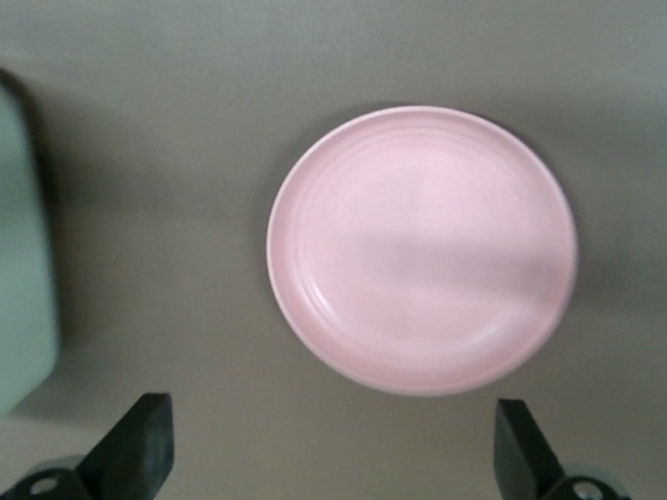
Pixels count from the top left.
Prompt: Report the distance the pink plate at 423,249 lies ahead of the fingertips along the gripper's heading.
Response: It's 0.214 meters.

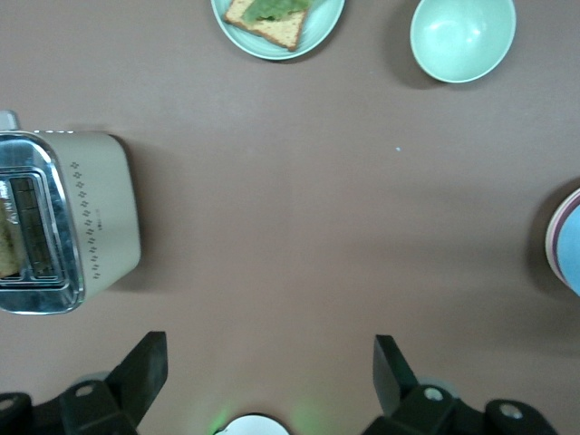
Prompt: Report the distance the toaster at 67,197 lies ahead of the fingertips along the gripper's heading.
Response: It's 0.300 meters.

